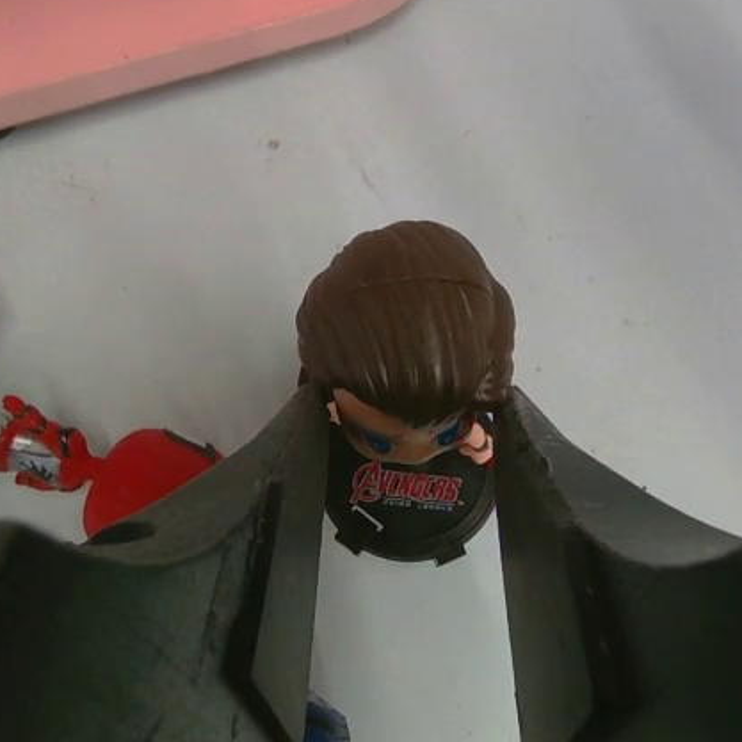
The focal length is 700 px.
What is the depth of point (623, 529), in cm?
7.4
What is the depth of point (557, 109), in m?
0.281
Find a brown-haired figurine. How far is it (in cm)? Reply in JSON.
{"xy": [404, 324], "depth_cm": 12.6}
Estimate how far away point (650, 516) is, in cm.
7.9
